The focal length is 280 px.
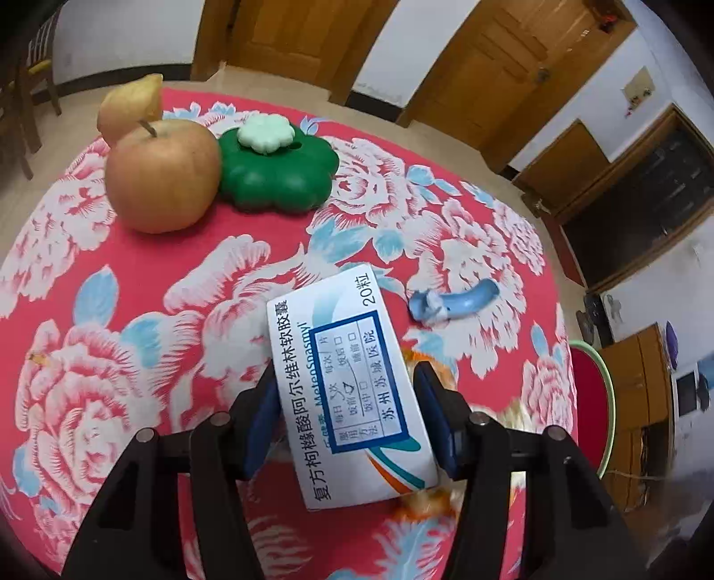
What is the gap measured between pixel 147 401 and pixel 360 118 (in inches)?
66.67

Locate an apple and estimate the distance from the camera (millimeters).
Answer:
(162, 175), 95 millimeters

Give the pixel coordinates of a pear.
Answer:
(130,104)

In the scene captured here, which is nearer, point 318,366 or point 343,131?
point 318,366

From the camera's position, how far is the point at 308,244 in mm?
171

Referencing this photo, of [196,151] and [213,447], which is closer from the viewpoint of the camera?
[213,447]

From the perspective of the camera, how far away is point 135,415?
9.0 centimetres

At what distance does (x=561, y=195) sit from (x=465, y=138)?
44.07 inches

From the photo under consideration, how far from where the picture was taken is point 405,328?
6.73 inches

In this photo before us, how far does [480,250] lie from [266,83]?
5.635 feet

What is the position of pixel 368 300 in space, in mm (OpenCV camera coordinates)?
(6, 2, 104)

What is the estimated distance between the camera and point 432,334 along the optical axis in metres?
0.177

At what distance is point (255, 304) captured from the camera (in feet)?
0.462

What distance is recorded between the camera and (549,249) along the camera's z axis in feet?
5.544

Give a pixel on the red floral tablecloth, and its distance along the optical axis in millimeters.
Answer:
(134, 285), 116 millimeters

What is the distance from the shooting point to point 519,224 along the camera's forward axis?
1.055ft

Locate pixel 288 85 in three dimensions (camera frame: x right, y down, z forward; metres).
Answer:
(-0.402, -1.306, 1.305)

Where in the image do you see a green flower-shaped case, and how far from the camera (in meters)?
(277, 166), 0.157 meters

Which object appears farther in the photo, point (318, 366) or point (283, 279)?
point (283, 279)

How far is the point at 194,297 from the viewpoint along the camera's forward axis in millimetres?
129

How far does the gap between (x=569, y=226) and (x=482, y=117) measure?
4.793ft
